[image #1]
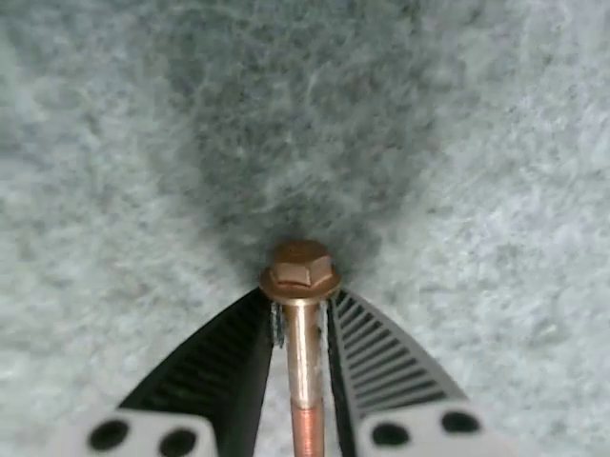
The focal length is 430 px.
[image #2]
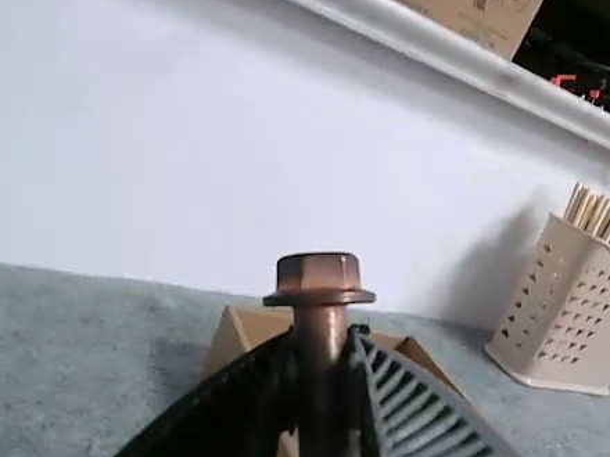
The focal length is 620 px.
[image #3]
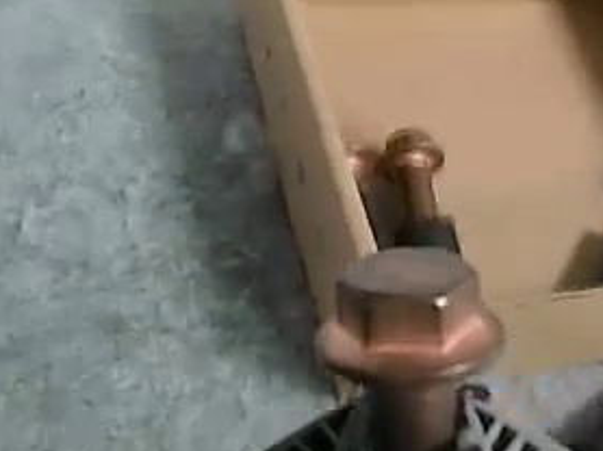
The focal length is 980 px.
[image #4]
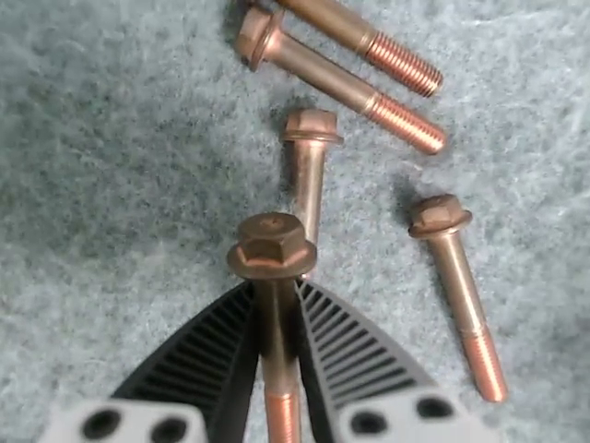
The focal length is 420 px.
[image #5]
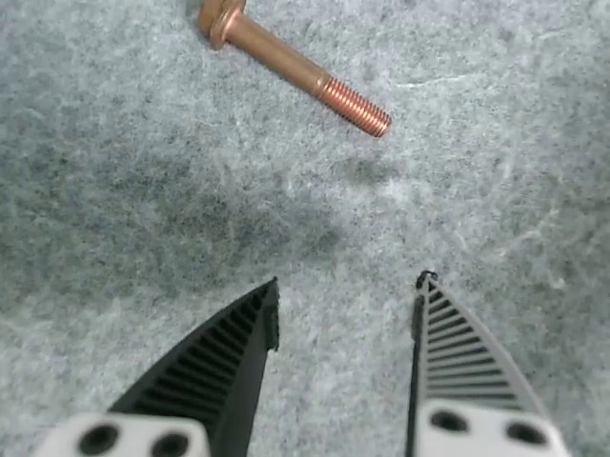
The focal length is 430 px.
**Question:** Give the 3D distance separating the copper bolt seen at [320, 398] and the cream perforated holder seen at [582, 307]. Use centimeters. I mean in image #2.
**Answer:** 52.6cm

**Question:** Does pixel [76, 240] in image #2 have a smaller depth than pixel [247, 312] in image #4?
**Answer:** No

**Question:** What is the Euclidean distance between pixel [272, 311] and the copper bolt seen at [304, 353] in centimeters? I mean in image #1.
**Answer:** 1.4cm

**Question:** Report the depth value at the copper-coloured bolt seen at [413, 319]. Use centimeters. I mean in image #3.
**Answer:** 10.9cm

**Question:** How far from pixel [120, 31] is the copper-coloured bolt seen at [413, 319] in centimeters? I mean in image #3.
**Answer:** 24.8cm

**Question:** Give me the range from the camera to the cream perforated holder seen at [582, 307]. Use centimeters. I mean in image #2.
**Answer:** 56.9cm

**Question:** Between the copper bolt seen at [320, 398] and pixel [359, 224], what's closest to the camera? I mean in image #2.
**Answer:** The copper bolt seen at [320, 398]

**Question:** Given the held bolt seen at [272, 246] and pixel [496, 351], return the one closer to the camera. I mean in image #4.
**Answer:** The held bolt seen at [272, 246]

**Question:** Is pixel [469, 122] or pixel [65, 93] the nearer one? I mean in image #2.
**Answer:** Pixel [65, 93]

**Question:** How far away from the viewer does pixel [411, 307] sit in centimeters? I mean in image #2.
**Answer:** 64.3cm

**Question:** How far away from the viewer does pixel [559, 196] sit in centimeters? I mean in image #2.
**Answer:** 65.6cm

